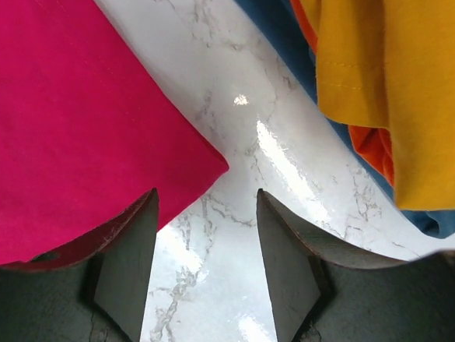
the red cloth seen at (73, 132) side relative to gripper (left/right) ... left
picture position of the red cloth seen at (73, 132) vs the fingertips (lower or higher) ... higher
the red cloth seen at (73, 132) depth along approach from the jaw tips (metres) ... 0.032
